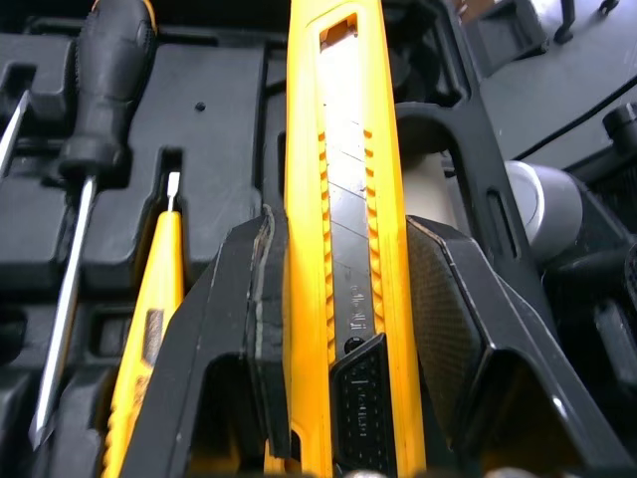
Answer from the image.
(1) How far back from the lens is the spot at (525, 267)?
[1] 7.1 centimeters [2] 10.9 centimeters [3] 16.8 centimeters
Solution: 2
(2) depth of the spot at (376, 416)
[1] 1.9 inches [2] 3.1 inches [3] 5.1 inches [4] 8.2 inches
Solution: 2
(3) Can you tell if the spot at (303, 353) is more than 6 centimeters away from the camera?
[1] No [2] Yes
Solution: 2
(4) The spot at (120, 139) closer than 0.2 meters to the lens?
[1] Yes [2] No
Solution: 1
